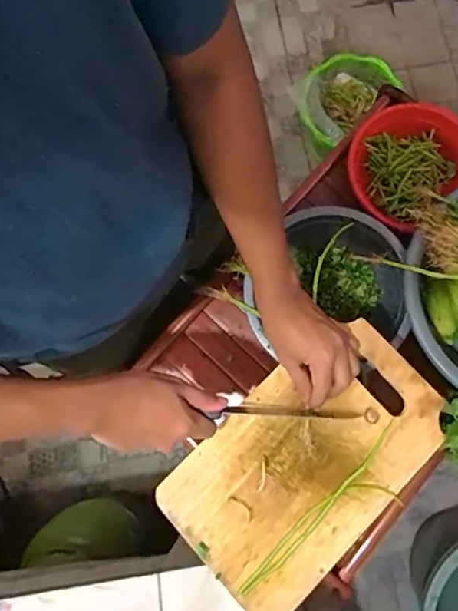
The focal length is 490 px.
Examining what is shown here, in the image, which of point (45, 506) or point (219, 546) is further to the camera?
point (45, 506)

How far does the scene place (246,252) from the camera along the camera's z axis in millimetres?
480

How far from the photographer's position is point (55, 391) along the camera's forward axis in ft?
1.476

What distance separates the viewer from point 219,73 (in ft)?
1.185

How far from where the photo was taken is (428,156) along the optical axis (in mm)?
736

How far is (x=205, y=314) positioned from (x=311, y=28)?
108.0 cm

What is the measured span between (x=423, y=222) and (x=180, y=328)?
1.272 ft

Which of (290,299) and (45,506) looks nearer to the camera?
(290,299)

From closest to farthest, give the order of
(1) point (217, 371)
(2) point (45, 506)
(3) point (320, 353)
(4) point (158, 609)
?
(3) point (320, 353) < (4) point (158, 609) < (1) point (217, 371) < (2) point (45, 506)

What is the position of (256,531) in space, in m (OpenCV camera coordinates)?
(0.032, 0.231, 0.557)

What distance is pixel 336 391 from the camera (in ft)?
1.737

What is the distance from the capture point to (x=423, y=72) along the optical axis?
1.390 metres

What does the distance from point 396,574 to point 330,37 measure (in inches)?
58.50

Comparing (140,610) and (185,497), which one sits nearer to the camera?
(185,497)

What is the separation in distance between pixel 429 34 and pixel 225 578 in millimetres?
1518

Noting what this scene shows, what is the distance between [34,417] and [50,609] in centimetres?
39.1

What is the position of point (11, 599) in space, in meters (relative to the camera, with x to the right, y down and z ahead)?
(-0.263, 0.357, 0.715)

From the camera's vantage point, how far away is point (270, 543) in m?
0.555

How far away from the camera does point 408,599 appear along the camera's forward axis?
4.121 feet

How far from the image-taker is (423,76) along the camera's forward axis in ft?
4.567

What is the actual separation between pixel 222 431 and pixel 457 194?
440 millimetres

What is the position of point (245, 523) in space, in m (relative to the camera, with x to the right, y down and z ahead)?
(0.020, 0.222, 0.558)

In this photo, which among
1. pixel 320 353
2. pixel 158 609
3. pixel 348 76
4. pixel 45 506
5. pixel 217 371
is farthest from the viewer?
pixel 45 506
